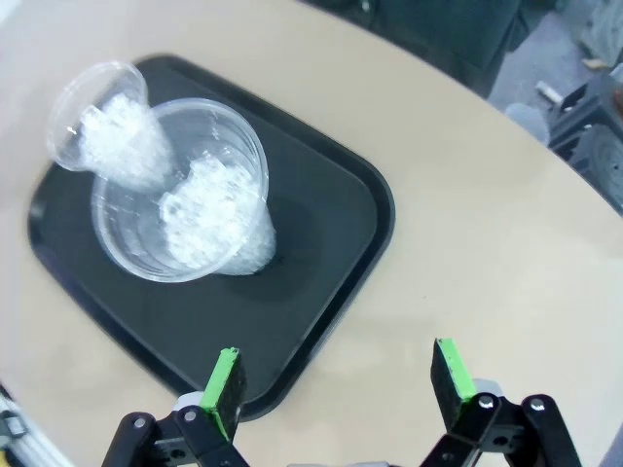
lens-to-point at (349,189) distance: 30.9 cm
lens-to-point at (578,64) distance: 136.2 cm
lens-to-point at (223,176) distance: 19.9 cm
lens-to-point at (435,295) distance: 29.3 cm
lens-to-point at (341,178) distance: 31.1 cm
